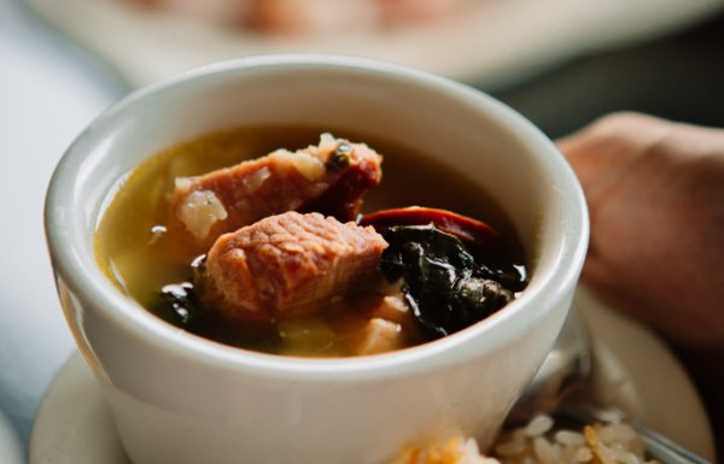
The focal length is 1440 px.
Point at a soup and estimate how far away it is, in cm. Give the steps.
Location: (338, 318)
Endpoints: (95, 239), (523, 253)
Span in the image = √((523 − 95)² + (253 − 239)²) = 428 px
Physical span ≈ 8.4 cm
Depth = focal length × physical span ÷ span in the image = 1440 × 8.4 ÷ 428 = 28.3 cm
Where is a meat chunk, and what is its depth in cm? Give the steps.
Location: (278, 187)
Endpoints: (174, 211), (381, 160)
Span in the image = √((381 − 174)² + (211 − 160)²) = 213 px
Physical span ≈ 4.2 cm
Depth = focal length × physical span ÷ span in the image = 1440 × 4.2 ÷ 213 = 28.4 cm
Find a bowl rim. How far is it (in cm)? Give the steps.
Location: (305, 368)
Endpoints: (50, 233), (585, 247)
Span in the image = √((585 − 50)² + (247 − 233)²) = 535 px
Physical span ≈ 9.4 cm
Depth = focal length × physical span ÷ span in the image = 1440 × 9.4 ÷ 535 = 25.3 cm
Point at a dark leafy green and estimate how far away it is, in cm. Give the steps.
Location: (444, 279)
Endpoints: (383, 234), (498, 309)
Span in the image = √((498 − 383)² + (309 − 234)²) = 137 px
Physical span ≈ 2.6 cm
Depth = focal length × physical span ÷ span in the image = 1440 × 2.6 ÷ 137 = 27.3 cm
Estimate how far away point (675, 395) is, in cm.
30.6
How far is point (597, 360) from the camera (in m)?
0.31
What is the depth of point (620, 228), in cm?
33.5
